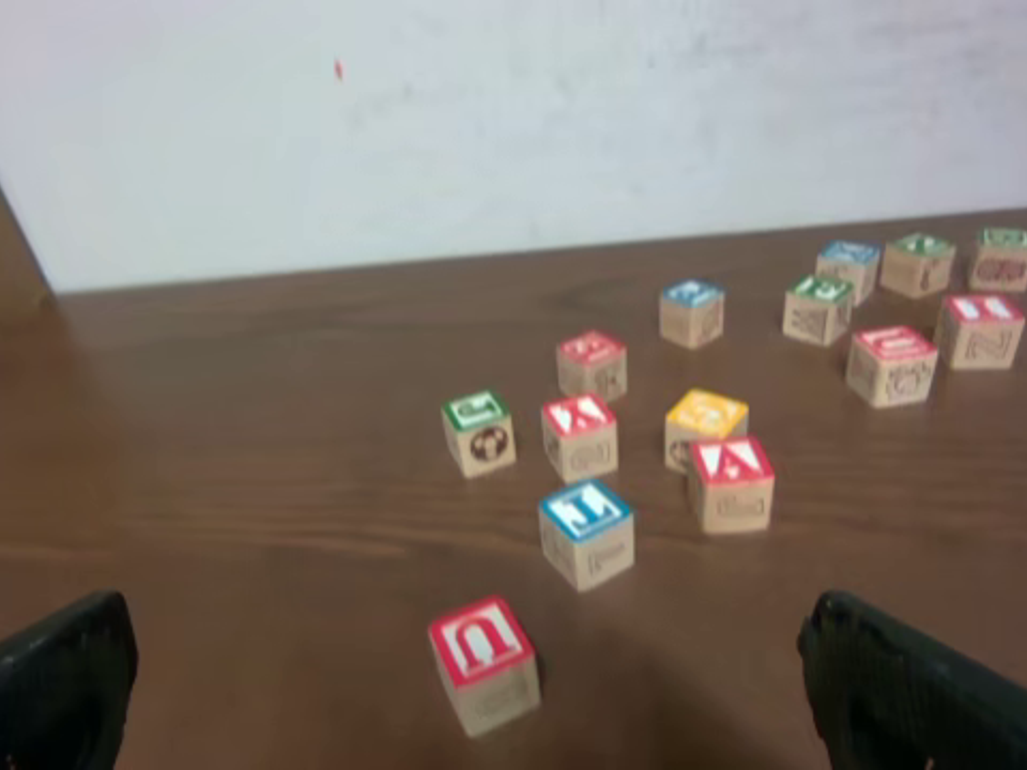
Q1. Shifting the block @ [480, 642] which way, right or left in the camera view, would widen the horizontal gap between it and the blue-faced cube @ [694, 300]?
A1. left

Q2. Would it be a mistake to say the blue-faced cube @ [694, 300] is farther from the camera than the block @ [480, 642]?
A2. no

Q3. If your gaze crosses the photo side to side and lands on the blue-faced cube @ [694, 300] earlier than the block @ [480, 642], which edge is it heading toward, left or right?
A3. left

